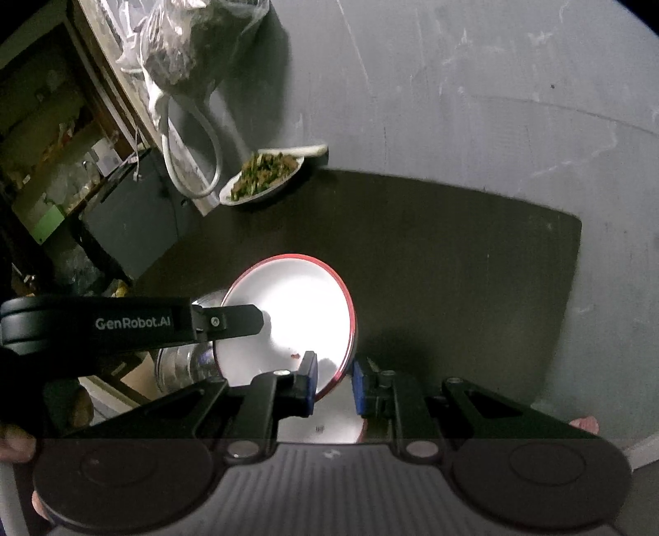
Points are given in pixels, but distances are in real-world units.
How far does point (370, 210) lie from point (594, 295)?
0.393 m

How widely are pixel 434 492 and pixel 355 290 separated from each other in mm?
315

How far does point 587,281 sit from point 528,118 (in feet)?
0.869

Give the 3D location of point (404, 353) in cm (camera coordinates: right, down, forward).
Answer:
(6.8, 6.7, 27.9)

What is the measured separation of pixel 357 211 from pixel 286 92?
28.9 cm

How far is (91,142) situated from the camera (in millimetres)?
1322

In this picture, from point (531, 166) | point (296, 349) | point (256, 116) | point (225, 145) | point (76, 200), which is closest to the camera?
point (296, 349)

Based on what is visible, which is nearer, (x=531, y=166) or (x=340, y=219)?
(x=531, y=166)

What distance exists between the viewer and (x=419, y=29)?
27.0cm

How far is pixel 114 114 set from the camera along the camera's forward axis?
129.2 cm

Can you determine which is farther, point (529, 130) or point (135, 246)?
point (135, 246)

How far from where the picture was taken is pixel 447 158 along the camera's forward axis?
15.88 inches

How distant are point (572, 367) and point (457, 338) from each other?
46.9cm

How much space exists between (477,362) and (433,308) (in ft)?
0.248

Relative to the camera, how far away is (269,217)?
21.30 inches

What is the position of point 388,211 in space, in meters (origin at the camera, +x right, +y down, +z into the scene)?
(0.081, -0.103, 0.433)

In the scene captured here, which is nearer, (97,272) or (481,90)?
(481,90)

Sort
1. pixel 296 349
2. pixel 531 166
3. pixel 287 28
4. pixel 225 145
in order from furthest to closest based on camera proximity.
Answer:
pixel 225 145 > pixel 287 28 > pixel 531 166 > pixel 296 349

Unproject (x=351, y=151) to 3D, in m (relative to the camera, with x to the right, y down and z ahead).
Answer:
(0.034, -0.240, 0.525)

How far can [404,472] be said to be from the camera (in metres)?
0.046

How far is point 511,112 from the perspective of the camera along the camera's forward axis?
0.923ft

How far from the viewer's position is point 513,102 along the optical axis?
10.61 inches

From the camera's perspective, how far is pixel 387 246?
38.4 cm
